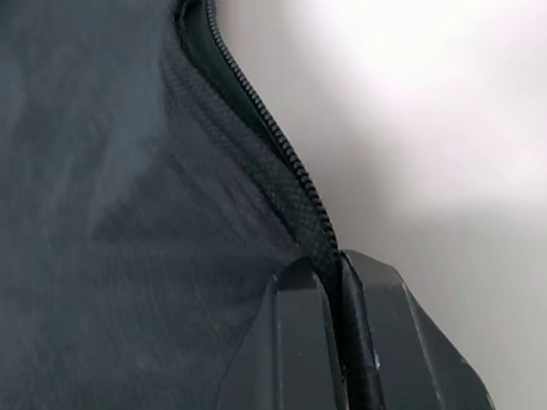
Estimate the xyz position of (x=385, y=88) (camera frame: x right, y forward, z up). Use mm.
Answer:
(25, 123, 26)

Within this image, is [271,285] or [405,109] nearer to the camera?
[271,285]

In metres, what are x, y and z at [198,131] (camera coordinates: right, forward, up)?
(-0.016, 0.120, 0.016)

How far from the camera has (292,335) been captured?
0.069m

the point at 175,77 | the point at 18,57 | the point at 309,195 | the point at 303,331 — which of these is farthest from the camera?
the point at 18,57

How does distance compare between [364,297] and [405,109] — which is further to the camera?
[405,109]

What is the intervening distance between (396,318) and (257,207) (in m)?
0.042

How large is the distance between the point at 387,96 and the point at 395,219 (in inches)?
1.13

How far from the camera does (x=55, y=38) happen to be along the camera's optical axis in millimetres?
179

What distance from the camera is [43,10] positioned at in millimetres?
186

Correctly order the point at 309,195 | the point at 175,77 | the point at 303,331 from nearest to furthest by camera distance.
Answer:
1. the point at 303,331
2. the point at 309,195
3. the point at 175,77

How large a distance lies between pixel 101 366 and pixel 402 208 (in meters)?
0.075

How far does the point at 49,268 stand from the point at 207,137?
0.059 meters

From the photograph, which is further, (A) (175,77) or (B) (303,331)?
(A) (175,77)

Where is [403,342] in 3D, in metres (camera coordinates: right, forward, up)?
(0.016, 0.068, -0.017)

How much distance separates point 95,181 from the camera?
0.143 m

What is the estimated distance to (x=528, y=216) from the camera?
0.333 feet

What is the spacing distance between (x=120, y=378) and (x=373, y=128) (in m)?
0.078

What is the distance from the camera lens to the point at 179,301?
0.375 feet

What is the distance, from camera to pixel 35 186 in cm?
16.1

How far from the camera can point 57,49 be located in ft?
0.579

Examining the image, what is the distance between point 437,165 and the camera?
0.112 metres
